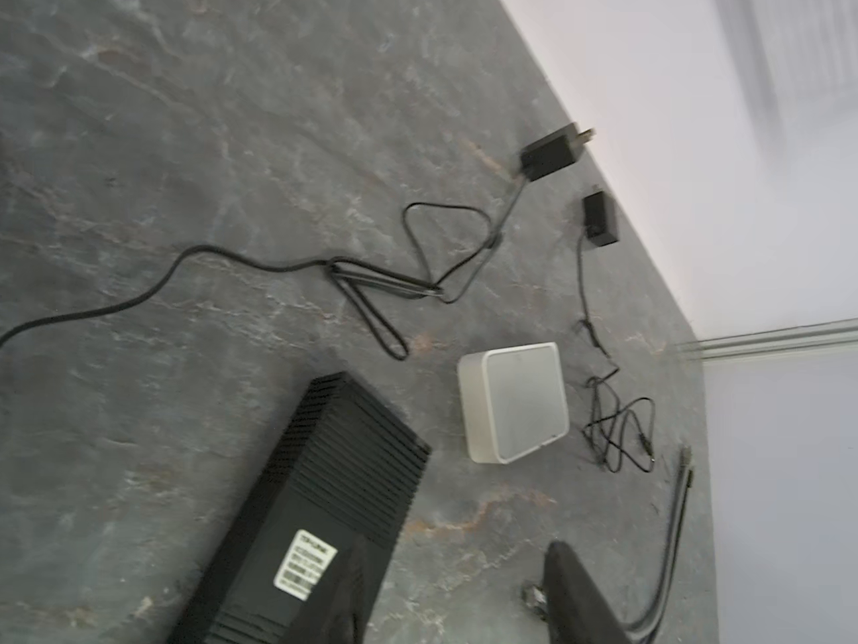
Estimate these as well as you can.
Operator: If I wanted my jaws lined up with the plug at pixel (554, 152), how far would I slide sideways in cm?
Robot: Right 10.3 centimeters
Operator: Distance the end effector must still advance to draw even with the plug at pixel (554, 152) in cm?
Robot: Approximately 35.9 centimeters
Operator: The white box at pixel (510, 381), left of the hand or right of it?
Robot: Right
Operator: Based on the wrist camera, what up or down move of the end effector aligns it with the plug at pixel (554, 152) in cm?
Robot: Up 3.2 centimeters
Operator: if the hand moves 40 centimeters straight ahead, does it still fall short of the white box at pixel (510, 381)
Reply YES or NO.
Robot: NO
